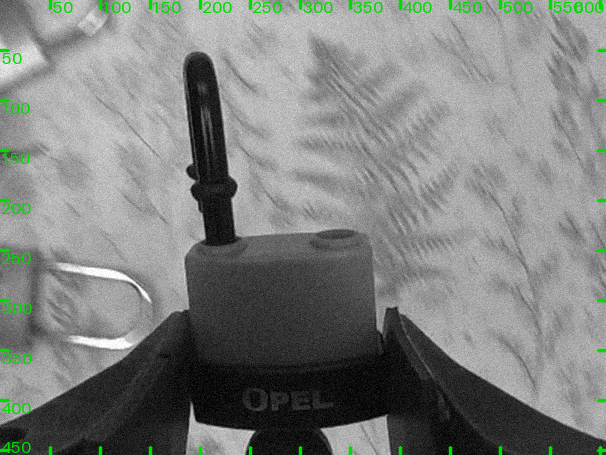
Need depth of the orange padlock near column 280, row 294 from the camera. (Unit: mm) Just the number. 126
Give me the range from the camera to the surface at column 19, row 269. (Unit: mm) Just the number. 330
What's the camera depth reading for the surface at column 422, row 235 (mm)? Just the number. 344
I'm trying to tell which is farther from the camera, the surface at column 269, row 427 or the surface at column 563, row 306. surface at column 563, row 306
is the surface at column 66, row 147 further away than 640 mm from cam No
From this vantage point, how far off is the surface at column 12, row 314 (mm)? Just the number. 327
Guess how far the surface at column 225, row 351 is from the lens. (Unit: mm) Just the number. 130
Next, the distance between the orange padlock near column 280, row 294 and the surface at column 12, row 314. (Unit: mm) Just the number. 258
